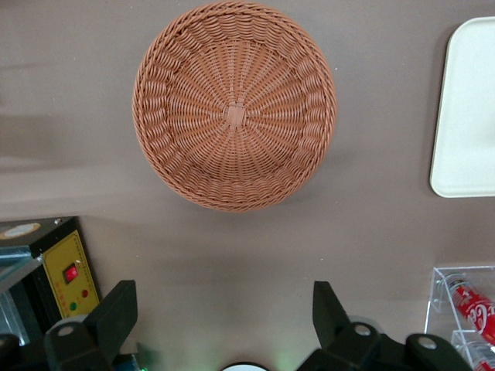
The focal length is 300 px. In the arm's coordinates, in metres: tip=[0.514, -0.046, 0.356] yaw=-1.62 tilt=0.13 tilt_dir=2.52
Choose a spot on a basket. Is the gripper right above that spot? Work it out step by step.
Basket: pixel (233, 104)
Spot straight below the gripper: (255, 164)
Offset right in the image ≈ -0.034 m
Offset up in the image ≈ 0.095 m
Image right, in the arm's axes = (cos(yaw), sin(yaw)) = (cos(-1.62), sin(-1.62)) = (-0.049, -0.999)
Image up, in the arm's axes = (-sin(yaw), cos(yaw)) = (0.999, -0.049)
Move = offset right × image right + offset up × image up = -0.034 × (-0.049, -0.999) + 0.095 × (0.999, -0.049) = (0.097, 0.029) m
Target = tip + move = (0.514, -0.046) + (0.097, 0.029) = (0.611, -0.017) m
Length of the move = √(0.097² + 0.029²) = 0.101 m
Lined up (within 0.02 m)? 0.101 ≥ 0.02, so no
